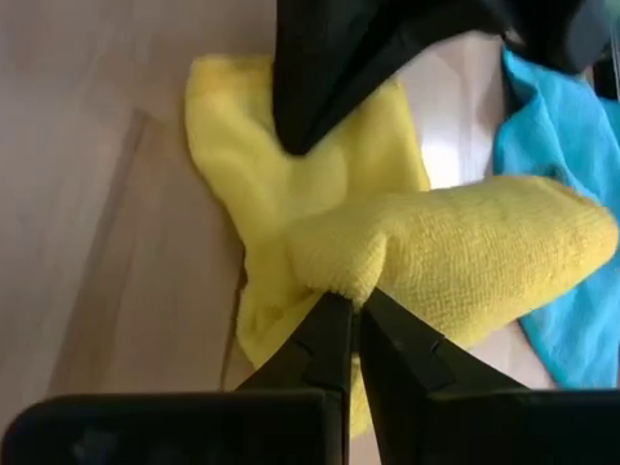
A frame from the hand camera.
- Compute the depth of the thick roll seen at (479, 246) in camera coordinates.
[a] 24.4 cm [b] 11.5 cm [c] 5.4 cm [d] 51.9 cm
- b
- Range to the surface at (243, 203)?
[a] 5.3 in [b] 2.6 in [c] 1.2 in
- a
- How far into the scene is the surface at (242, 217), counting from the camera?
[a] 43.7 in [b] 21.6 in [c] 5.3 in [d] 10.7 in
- c
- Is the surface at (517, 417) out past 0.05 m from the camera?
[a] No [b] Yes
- a
